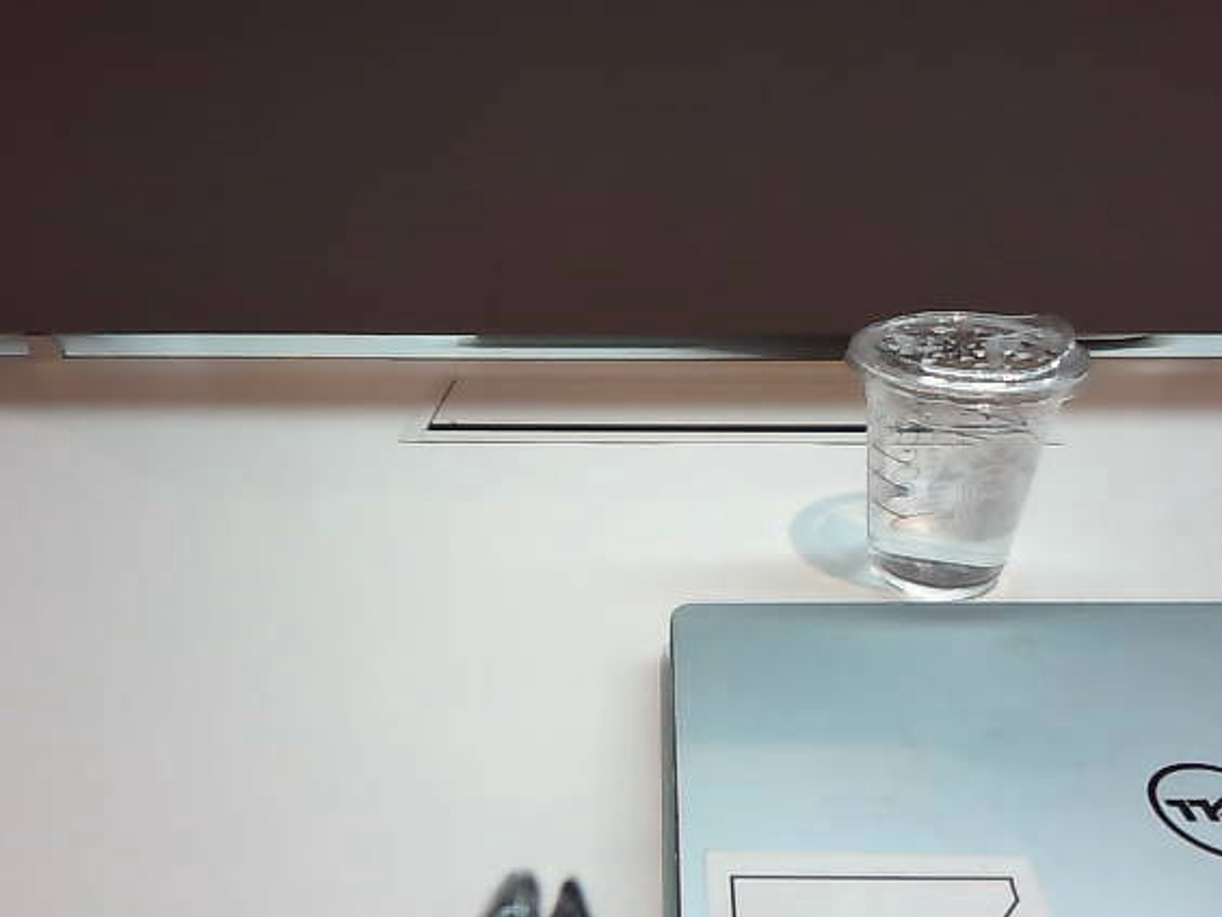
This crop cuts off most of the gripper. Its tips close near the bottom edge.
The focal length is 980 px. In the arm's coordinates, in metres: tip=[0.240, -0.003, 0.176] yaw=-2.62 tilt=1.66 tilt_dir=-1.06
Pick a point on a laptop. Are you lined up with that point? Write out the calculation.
Laptop: at (970, 736)
Spot straight below the gripper: below the picture
Offset right in the picture ~ 0.115 m
Offset up in the picture ~ 0.200 m
Picture right, in the arm's axes = (cos(yaw), sin(yaw)) = (cos(-2.62), sin(-2.62)) = (-0.867, -0.498)
Picture up, in the arm's axes = (-sin(yaw), cos(yaw)) = (0.498, -0.867)
Move = offset right * picture right + offset up * picture up = 0.115 * (-0.867, -0.498) + 0.200 * (0.498, -0.867) = (0.000, -0.231) m
New position = tip + move = (0.240, -0.003) + (0.000, -0.231) = (0.240, -0.234) m
Length of the move = sqrt(0.000**2 + (-0.231)**2) = 0.231 m
Lined up (within 0.02 m)? 0.231 >= 0.02, so no
